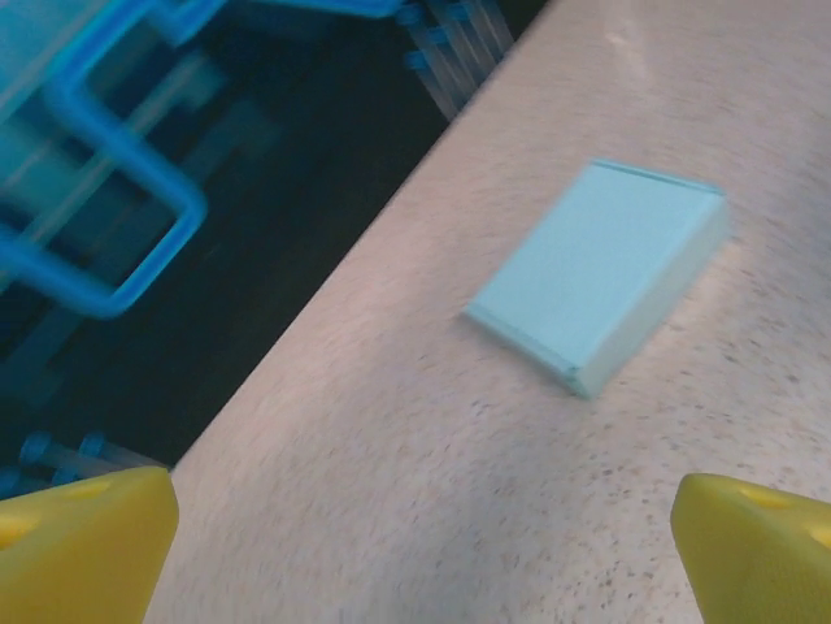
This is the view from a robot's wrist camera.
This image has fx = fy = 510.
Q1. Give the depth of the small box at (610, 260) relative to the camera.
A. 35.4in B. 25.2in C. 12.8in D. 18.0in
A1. C. 12.8in

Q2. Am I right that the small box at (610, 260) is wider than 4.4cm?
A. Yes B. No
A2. A. Yes

